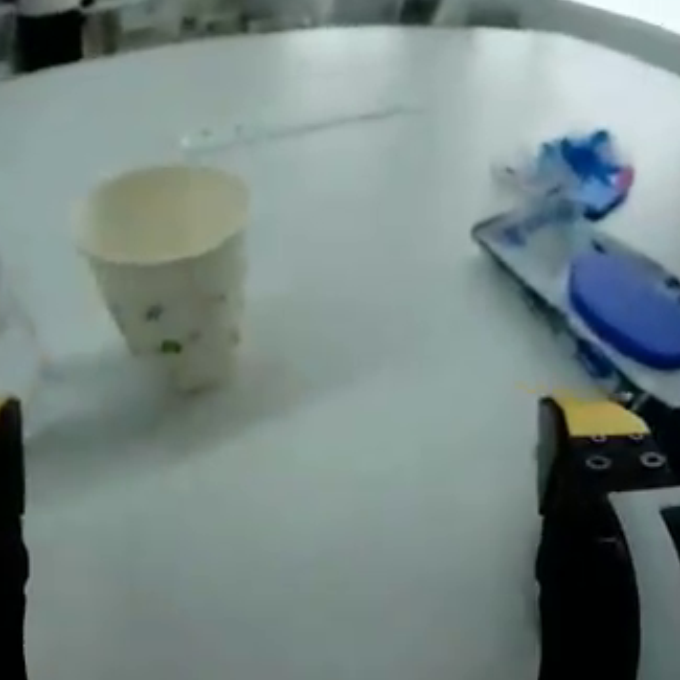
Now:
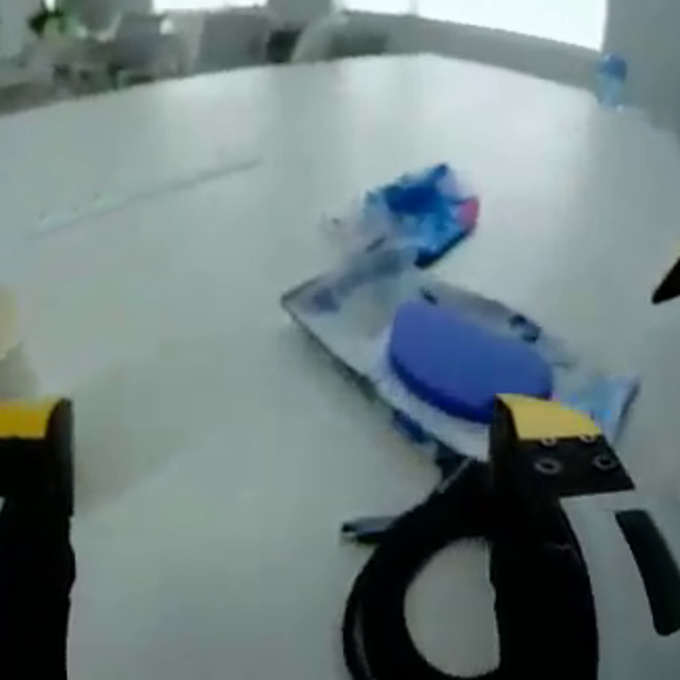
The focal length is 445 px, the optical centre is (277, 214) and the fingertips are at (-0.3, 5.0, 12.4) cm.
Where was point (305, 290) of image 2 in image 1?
[495, 223]
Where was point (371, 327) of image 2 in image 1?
[553, 266]
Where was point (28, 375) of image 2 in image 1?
[240, 265]
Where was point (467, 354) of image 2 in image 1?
[635, 304]
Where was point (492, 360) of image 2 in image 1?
[655, 314]
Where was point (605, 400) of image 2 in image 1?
out of view
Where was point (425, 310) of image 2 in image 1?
[597, 259]
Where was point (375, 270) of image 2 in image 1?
[555, 215]
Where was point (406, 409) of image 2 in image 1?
[594, 341]
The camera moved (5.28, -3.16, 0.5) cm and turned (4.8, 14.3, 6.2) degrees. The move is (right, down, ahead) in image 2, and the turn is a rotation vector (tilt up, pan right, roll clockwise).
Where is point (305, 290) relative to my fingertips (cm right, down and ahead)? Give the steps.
Same point in image 1: (495, 223)
Lens distortion: too large to triangulate
Depth by eye ~ 27.7 cm
Right of the camera = (x - centre x) * depth / focal length = (305 - 277) * 27.7 / 445 = 1.7 cm
Down from the camera = (y - centre y) * depth / focal length = (290 - 214) * 27.7 / 445 = 4.7 cm
Offset = (right, down, depth) - fingertips = (1.7, 4.7, 27.7) - (-0.3, 5.0, 12.4) = (2.0, -0.3, 15.3) cm
If I closed now, would that point be between the fingertips? no
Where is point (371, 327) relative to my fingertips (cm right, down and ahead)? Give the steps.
Same point in image 1: (553, 266)
Lens distortion: too large to triangulate
Depth by eye ~ 26.4 cm
Right of the camera ~ 5.8 cm
Down from the camera ~ 6.9 cm
Offset = (right, down, depth) - fingertips = (5.8, 6.9, 26.4) - (-0.3, 5.0, 12.4) = (6.1, 1.9, 14.0) cm
If I closed now, would that point be between the fingertips? no
